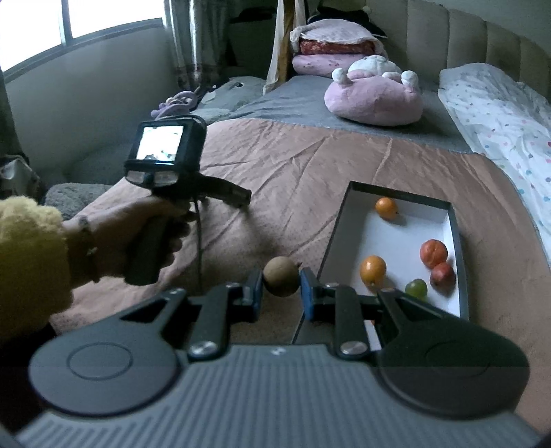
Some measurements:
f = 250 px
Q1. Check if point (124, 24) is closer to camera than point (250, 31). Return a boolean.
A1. true

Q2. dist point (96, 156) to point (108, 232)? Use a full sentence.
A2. In the real scene, point (96, 156) and point (108, 232) are separated by 45.7 inches, point to point.

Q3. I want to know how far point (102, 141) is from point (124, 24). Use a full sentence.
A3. Point (124, 24) lies at a distance from point (102, 141) of about 29.8 inches.

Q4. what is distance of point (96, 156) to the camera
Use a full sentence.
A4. Seen from the camera, point (96, 156) lies at a depth of 41.2 inches.

